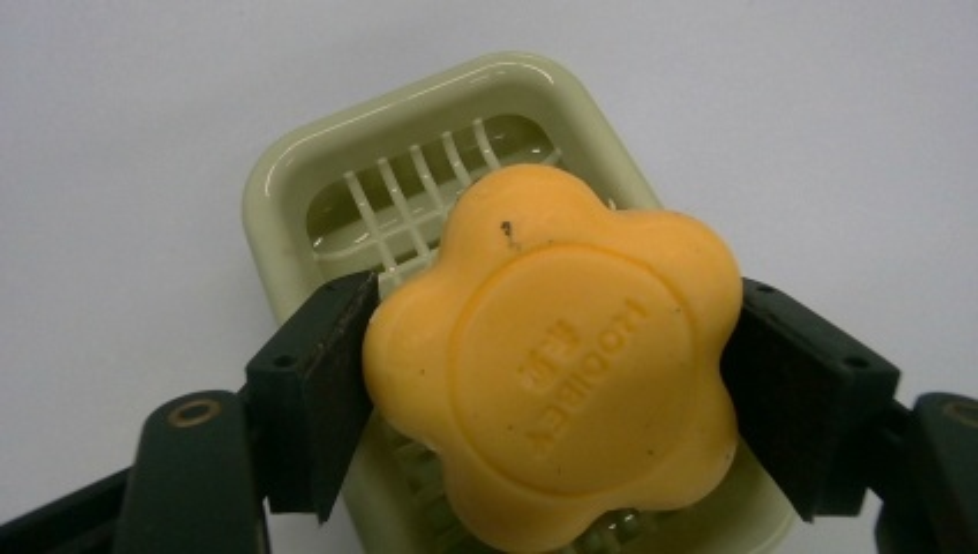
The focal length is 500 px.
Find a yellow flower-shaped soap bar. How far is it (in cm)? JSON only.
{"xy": [545, 345], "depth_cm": 6.8}
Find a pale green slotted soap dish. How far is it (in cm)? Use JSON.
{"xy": [358, 181], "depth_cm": 12.6}
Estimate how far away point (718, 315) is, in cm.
7.1
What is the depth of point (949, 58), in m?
0.163
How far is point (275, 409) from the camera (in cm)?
6.6
